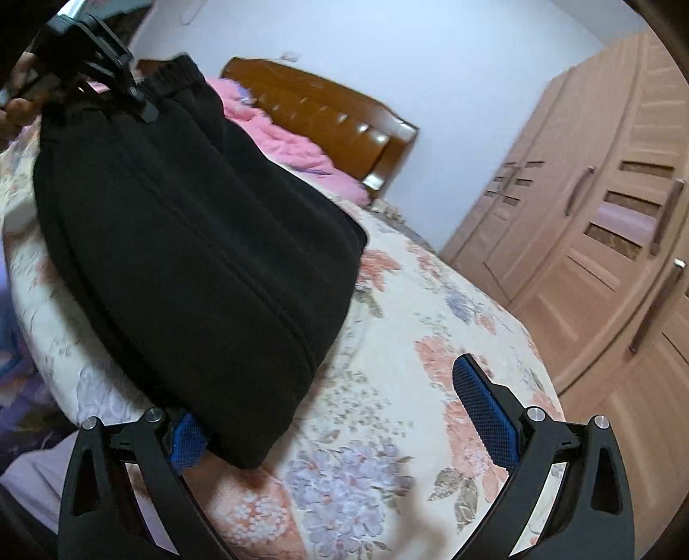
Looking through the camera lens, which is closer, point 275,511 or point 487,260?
point 275,511

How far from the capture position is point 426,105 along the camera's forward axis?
147.3 cm

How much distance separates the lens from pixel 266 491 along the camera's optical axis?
99 mm

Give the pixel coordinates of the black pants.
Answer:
(193,259)

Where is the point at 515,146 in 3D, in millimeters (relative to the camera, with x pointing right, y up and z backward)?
(1125, 894, -1333)

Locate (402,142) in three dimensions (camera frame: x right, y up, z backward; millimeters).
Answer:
(375, 895, -1538)

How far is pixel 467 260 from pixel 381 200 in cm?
78.8

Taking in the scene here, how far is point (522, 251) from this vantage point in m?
0.768

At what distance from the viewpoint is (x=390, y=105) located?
1.537 meters

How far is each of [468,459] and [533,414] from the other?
155mm

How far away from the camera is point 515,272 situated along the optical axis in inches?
29.57

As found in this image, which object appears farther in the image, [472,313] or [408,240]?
[408,240]

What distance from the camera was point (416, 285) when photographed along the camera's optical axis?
38.1 cm

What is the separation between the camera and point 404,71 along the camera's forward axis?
1414mm

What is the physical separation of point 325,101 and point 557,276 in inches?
68.26

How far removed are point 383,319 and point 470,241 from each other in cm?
123.9

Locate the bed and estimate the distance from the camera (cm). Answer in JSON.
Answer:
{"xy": [409, 345], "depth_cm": 25.9}

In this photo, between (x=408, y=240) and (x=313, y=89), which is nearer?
(x=408, y=240)

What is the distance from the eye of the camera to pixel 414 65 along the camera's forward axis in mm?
1378
